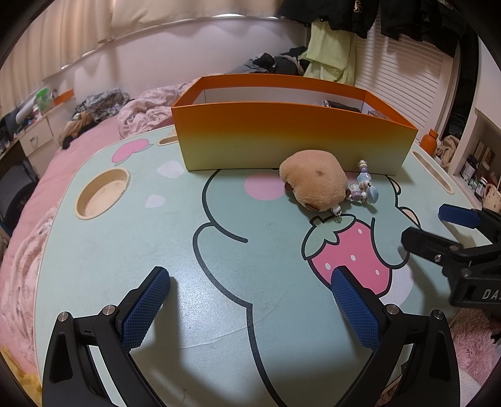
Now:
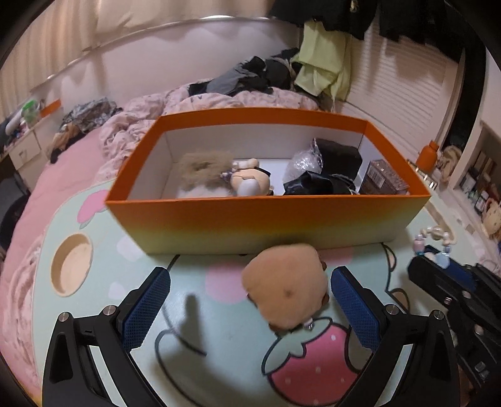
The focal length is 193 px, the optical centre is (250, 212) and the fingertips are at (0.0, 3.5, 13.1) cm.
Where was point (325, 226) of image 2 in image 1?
[340, 138]
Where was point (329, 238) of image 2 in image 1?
[344, 157]
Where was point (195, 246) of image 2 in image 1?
[237, 156]
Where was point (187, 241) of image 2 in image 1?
[231, 149]
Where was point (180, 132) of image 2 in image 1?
[216, 90]
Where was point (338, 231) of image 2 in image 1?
[350, 147]
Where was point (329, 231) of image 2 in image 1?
[343, 145]
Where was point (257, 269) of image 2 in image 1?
[292, 159]
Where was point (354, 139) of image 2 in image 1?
[357, 103]
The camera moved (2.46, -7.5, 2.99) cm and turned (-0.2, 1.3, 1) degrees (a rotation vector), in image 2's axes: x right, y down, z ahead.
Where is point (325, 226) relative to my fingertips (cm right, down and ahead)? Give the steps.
In image 1: (340, 138)
Lens distortion: too large to triangulate
Depth by eye ≈ 11.6 cm
Right of the camera ≈ 4.8 cm
Down from the camera ≈ 0.9 cm
Offset = (right, down, depth) - fingertips = (4.8, 0.9, 11.6) - (0.0, 3.5, 13.1) = (4.8, -2.6, -1.5) cm
If I closed now, would that point be between the fingertips? no
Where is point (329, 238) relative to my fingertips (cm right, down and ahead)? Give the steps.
In image 1: (344, 157)
Lens distortion: too large to triangulate
Depth by eye ≈ 13.0 cm
Right of the camera ≈ 5.7 cm
Down from the camera ≈ 1.9 cm
Offset = (right, down, depth) - fingertips = (5.7, 1.9, 13.0) - (0.0, 3.5, 13.1) = (5.7, -1.6, -0.1) cm
If I closed now, would that point be between the fingertips? no
